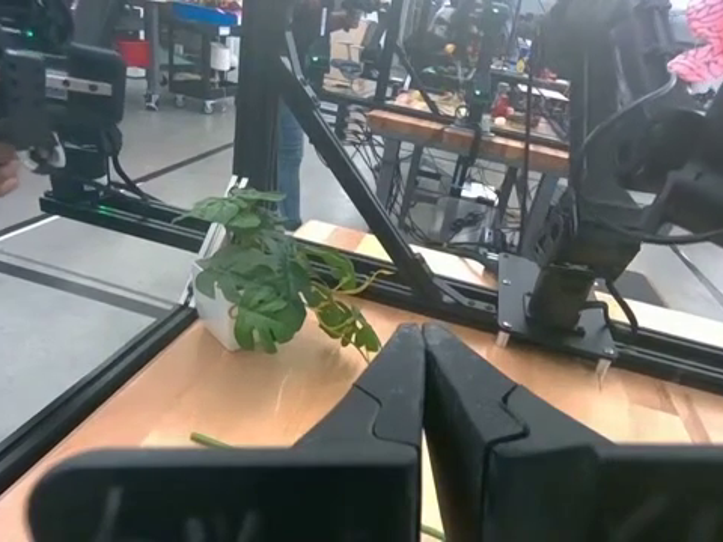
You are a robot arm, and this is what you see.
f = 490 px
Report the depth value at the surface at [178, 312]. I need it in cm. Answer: Depth: 48.2 cm.
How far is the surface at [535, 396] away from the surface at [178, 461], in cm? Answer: approx 5.4 cm
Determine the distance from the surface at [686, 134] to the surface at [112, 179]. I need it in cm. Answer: About 64.4 cm.
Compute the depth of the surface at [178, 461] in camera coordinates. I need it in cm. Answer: I'd estimate 3.4 cm.
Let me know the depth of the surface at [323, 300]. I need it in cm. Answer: Somewhere near 42.4 cm.
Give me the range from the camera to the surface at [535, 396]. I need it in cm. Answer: The surface at [535, 396] sits about 7.1 cm away.
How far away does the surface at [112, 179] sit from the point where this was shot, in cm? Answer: The depth is 65.6 cm.
